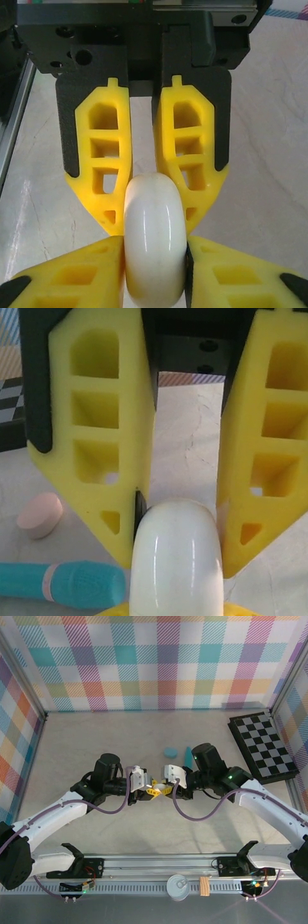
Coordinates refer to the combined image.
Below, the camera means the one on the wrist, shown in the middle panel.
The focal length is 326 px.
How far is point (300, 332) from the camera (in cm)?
6.7
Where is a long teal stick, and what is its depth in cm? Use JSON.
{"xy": [17, 581], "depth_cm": 31.2}
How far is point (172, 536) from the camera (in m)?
0.066
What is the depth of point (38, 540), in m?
0.385
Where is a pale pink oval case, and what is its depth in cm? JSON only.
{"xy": [40, 515], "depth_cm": 38.1}
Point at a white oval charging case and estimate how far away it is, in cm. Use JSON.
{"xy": [174, 585], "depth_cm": 6.2}
